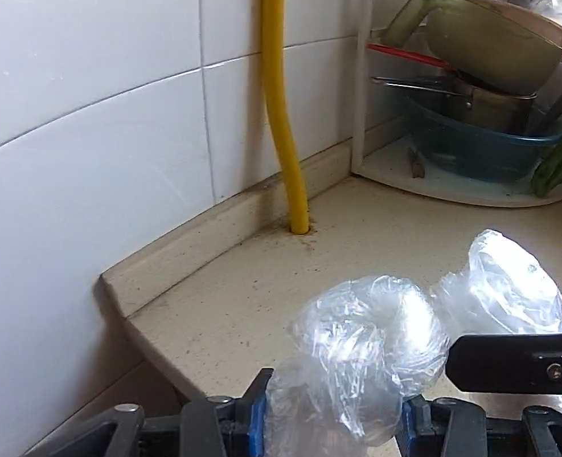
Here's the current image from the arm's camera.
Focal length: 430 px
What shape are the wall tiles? Flat and rectangular
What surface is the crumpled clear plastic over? It is over a beige countertop.
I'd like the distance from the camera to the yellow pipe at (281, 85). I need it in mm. 356
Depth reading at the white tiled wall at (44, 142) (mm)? 243
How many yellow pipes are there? There is one yellow pipe.
